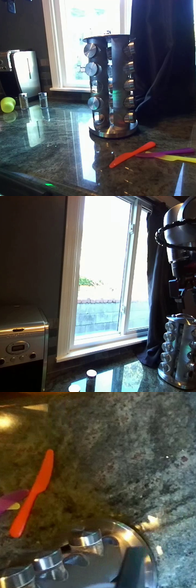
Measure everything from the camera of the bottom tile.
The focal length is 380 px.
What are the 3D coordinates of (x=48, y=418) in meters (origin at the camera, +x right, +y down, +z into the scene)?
(-0.078, -0.118, 0.669)

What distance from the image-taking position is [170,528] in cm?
60.6

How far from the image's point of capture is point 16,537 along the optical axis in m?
0.71

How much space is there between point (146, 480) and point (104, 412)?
0.419 ft

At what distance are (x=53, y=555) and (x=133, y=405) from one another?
0.975 feet

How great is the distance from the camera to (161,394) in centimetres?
59.1

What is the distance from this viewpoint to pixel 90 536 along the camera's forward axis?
515 mm

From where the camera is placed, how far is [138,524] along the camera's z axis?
62.7cm

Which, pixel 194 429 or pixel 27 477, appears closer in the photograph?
pixel 194 429

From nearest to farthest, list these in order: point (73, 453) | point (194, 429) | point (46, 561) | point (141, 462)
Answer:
1. point (46, 561)
2. point (194, 429)
3. point (141, 462)
4. point (73, 453)

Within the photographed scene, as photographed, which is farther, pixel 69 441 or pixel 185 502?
pixel 69 441

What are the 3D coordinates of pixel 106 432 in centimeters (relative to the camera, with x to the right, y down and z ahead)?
(1.6, -9.2, 63.2)

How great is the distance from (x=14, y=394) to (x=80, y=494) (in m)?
0.86

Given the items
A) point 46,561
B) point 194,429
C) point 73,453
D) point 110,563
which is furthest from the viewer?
point 73,453

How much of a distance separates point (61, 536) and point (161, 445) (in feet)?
0.71

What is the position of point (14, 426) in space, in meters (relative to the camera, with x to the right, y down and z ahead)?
(-0.137, -0.106, 0.694)

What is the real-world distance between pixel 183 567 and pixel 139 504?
0.421 ft

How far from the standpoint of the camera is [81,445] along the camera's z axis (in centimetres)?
65.1

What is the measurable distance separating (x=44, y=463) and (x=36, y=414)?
0.267 ft

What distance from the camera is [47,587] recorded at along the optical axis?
1.289ft

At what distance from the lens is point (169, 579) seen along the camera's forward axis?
61.6 cm

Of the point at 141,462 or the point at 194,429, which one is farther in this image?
the point at 141,462

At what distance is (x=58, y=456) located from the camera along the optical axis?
0.67 m
